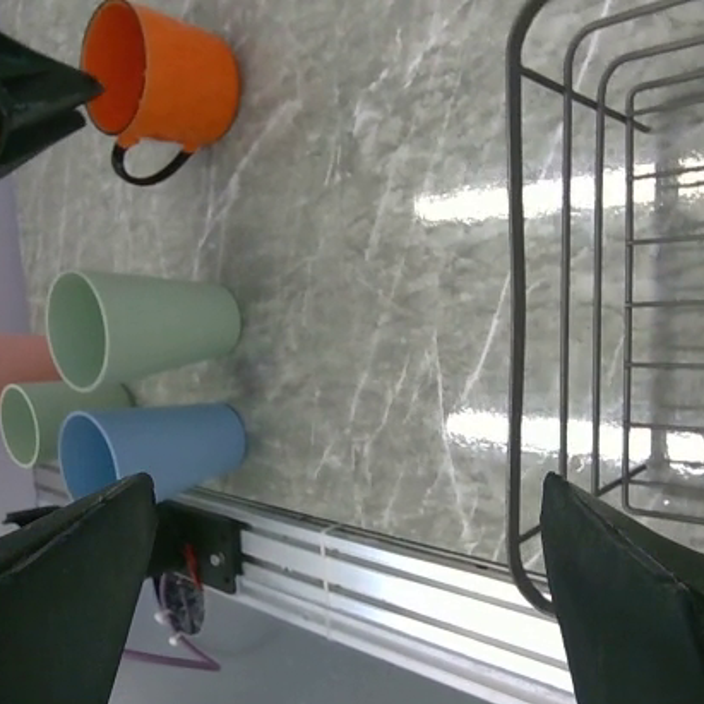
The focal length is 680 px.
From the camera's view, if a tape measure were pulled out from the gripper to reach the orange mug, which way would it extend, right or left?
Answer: Left.
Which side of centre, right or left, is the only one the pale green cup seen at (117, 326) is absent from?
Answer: Right.
